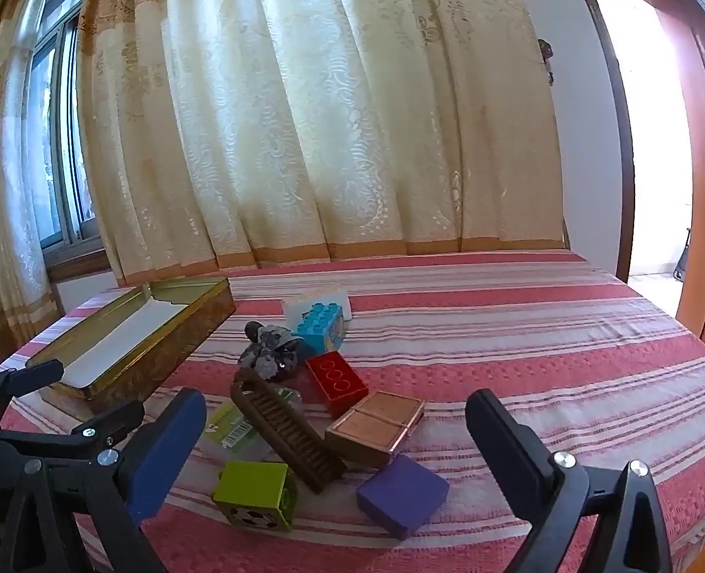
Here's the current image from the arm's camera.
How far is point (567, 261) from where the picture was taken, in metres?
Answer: 0.499 metres from the camera.
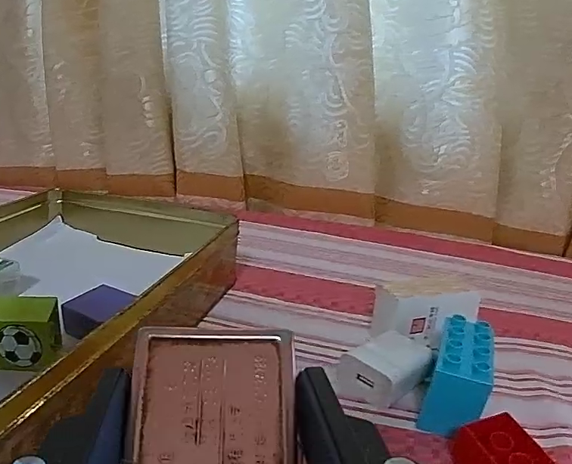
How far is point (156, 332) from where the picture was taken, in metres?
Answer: 0.116 metres from the camera.
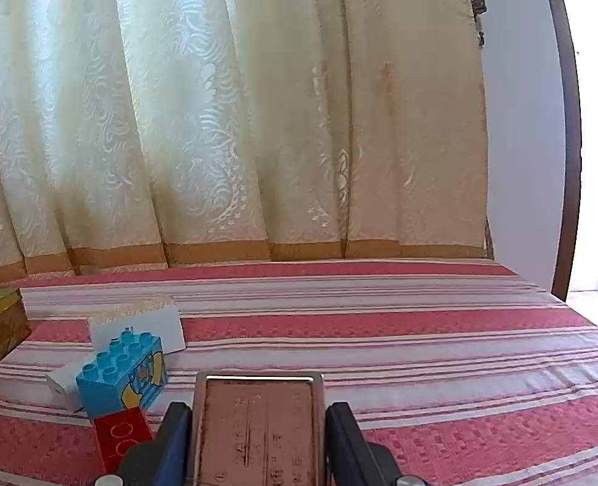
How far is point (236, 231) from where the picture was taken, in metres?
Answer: 0.532 metres from the camera.
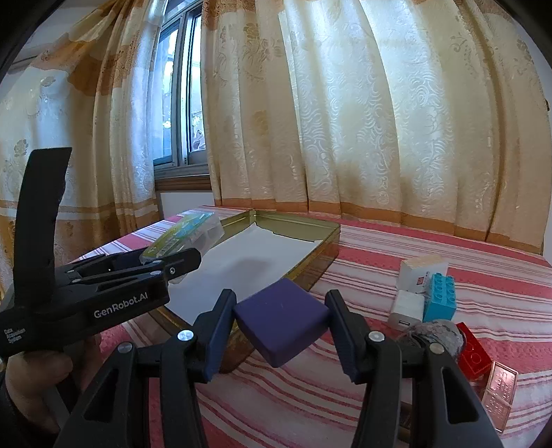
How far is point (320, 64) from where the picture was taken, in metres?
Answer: 0.447 metres from the camera.
